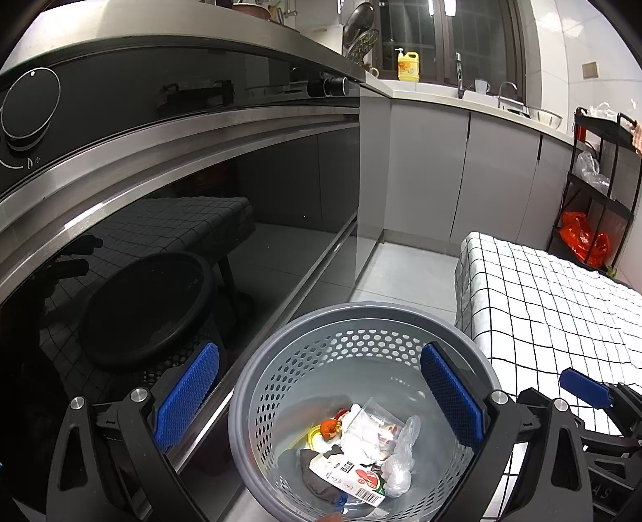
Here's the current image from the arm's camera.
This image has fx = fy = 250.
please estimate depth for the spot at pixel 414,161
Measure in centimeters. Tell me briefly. The distance from the camera to the spot at pixel 414,161 is 102.9cm.
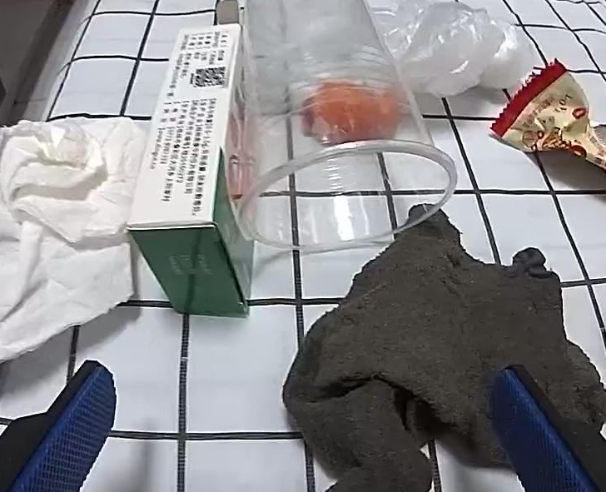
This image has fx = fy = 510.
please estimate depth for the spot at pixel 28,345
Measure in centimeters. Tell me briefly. The distance from the camera to the spot at pixel 28,345 is 13.8cm.
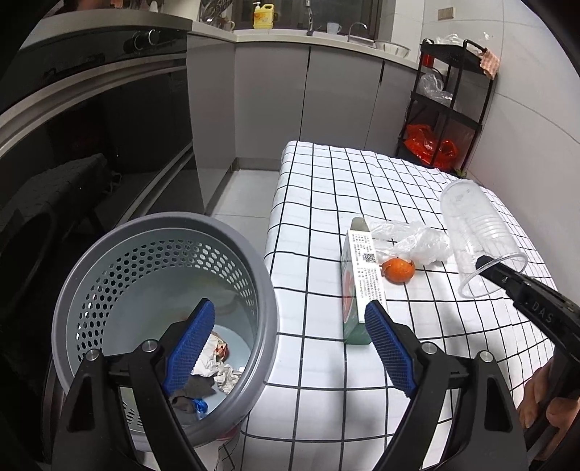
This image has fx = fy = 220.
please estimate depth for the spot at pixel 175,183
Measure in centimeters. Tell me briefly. The distance from the camera to the spot at pixel 175,183 is 55.7cm.
